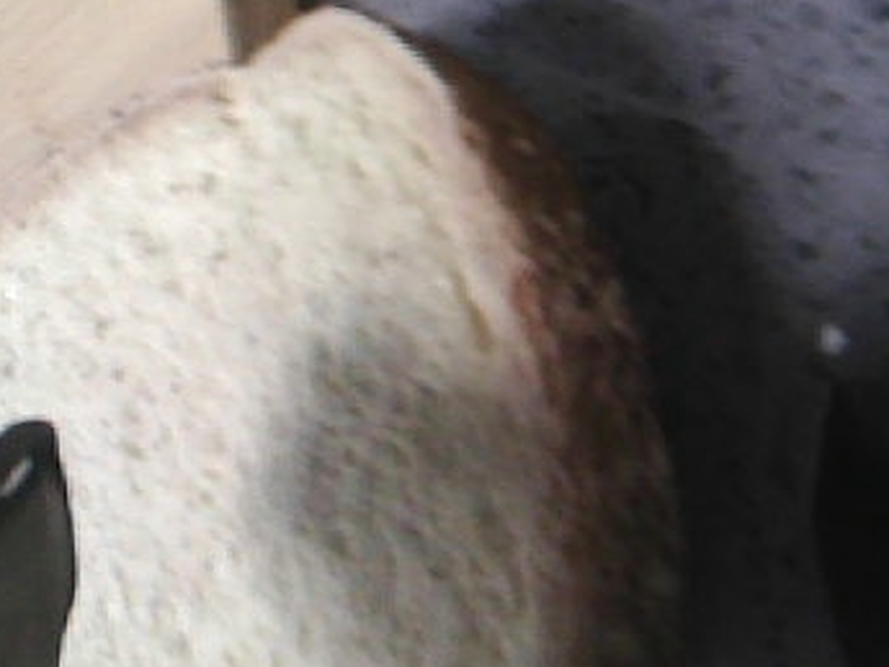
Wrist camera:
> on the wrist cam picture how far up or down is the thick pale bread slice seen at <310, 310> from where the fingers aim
Up: 5 millimetres.
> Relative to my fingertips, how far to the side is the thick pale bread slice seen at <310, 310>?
Left: 16 millimetres.
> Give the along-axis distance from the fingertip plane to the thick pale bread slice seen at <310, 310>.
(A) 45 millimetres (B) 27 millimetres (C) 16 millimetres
B
